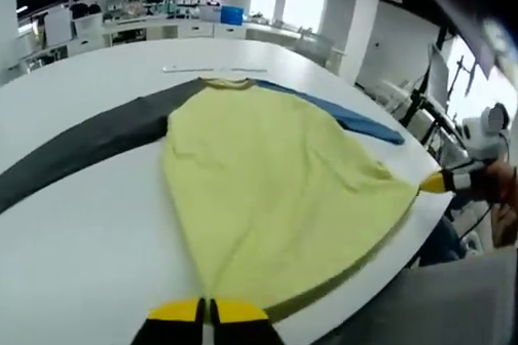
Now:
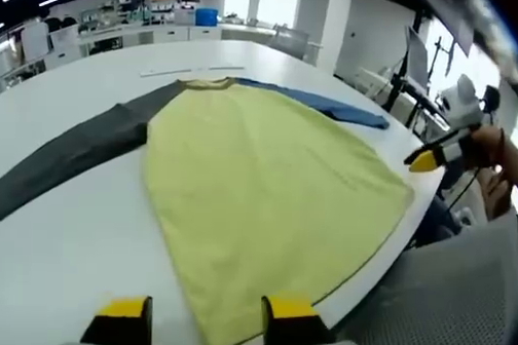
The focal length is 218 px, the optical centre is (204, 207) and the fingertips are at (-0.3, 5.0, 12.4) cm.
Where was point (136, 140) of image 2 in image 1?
[157, 132]
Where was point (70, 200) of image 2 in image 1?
[89, 187]
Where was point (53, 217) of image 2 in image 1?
[71, 202]
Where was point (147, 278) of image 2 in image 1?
[156, 270]
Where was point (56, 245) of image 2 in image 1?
[71, 230]
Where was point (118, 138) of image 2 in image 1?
[139, 129]
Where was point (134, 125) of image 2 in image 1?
[154, 118]
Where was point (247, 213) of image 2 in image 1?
[256, 213]
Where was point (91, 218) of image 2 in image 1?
[109, 206]
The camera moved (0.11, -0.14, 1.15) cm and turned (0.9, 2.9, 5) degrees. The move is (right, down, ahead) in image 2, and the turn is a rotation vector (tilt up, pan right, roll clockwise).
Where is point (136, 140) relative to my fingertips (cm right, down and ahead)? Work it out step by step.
In image 1: (157, 132)
Lens distortion: small
Corrected for the turn = (157, 132) rotated by (-0.9, -2.9, -5) degrees = (139, 140)
Disparity in x = 139 − 136 = 3 px, too small to triangulate
Depth ≈ 26.7 cm
Right of the camera ≈ -8.9 cm
Down from the camera ≈ -8.9 cm
From the fingertips = (right, down, depth) − fingertips = (-8.9, -8.9, 26.7) − (-0.3, 5.0, 12.4) = (-8.6, -13.9, 14.3) cm
Would the fingertips close on that exact spot? no
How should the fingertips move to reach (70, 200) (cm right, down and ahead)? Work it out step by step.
In image 1: (89, 187)
Lens distortion: too large to triangulate
Depth ≈ 20.3 cm
Right of the camera ≈ -14.6 cm
Down from the camera ≈ -0.7 cm
From the fingertips = (right, down, depth) − fingertips = (-14.6, -0.7, 20.3) − (-0.3, 5.0, 12.4) = (-14.3, -5.7, 7.9) cm
Would the fingertips close on that exact spot? no
